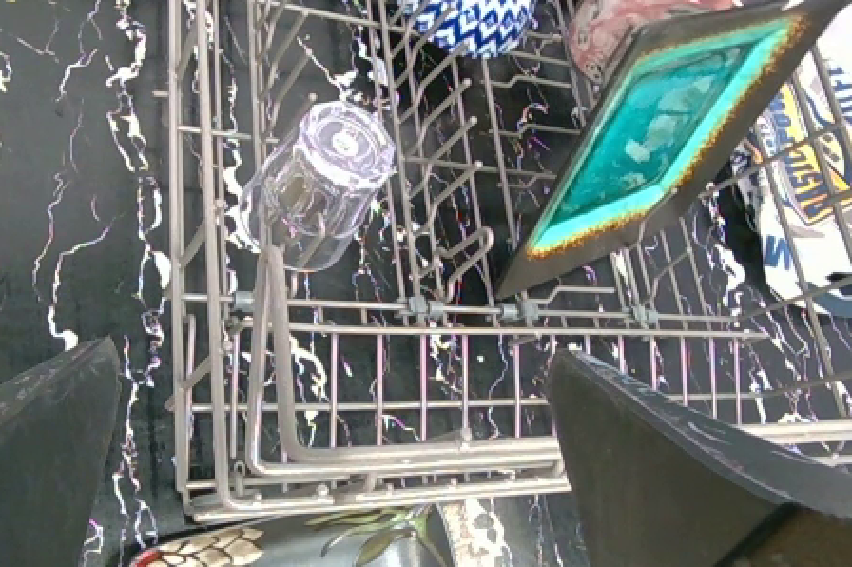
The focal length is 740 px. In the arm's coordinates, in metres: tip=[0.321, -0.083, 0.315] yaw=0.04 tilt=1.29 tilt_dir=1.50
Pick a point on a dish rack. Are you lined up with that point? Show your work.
Dish rack: pixel (375, 385)
Spot straight below the gripper: (139, 503)
Gap right in the image ≈ 0.141 m
Gap up in the image ≈ 0.082 m
Image right, in the arm's axes = (cos(yaw), sin(yaw)) = (cos(0.04), sin(0.04)) = (0.999, 0.040)
Image up, in the arm's axes = (-sin(yaw), cos(yaw)) = (-0.040, 0.999)
Move = gap right × image right + gap up × image up = 0.141 × (0.999, 0.040) + 0.082 × (-0.040, 0.999) = (0.138, 0.088) m
Target = tip + move = (0.321, -0.083) + (0.138, 0.088) = (0.459, 0.005) m
Length of the move = √(0.138² + 0.088²) = 0.164 m
Lined up (within 0.02 m)? 0.164 ≥ 0.02, so no
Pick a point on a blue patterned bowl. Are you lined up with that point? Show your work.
Blue patterned bowl: pixel (485, 0)
Spot straight below the gripper: (139, 503)
Gap right in the image ≈ 0.189 m
Gap up in the image ≈ 0.347 m
Image right, in the arm's axes = (cos(yaw), sin(yaw)) = (cos(0.04), sin(0.04)) = (0.999, 0.040)
Image up, in the arm's axes = (-sin(yaw), cos(yaw)) = (-0.040, 0.999)
Move = gap right × image right + gap up × image up = 0.189 × (0.999, 0.040) + 0.347 × (-0.040, 0.999) = (0.175, 0.354) m
Target = tip + move = (0.321, -0.083) + (0.175, 0.354) = (0.496, 0.271) m
Length of the move = √(0.175² + 0.354²) = 0.395 m
Lined up (within 0.02 m)? 0.395 ≥ 0.02, so no
